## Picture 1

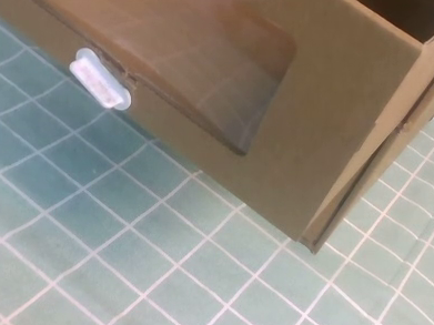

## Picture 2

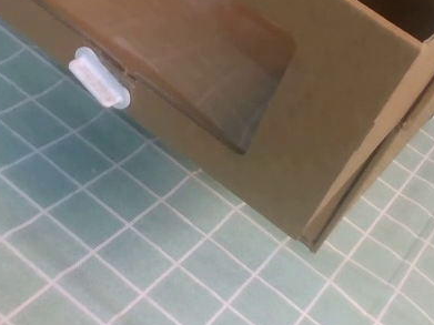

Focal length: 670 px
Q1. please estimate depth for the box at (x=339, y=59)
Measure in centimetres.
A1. 27.9 cm

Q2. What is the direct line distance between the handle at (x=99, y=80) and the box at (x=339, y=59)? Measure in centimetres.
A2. 13.4 cm

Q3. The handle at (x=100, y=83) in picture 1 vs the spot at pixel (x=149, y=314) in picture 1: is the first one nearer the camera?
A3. Yes

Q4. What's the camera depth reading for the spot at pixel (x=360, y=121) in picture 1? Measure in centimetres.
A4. 28.9 cm

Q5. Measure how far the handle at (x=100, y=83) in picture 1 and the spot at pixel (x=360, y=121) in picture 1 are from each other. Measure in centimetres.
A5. 14.0 cm

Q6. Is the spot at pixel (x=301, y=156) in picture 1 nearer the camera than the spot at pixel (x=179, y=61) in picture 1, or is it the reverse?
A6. The spot at pixel (x=301, y=156) in picture 1

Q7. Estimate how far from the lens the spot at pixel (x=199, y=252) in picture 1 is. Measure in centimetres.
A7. 50.7 cm

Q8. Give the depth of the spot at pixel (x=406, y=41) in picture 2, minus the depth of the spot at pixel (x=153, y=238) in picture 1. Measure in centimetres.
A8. -24.3 cm

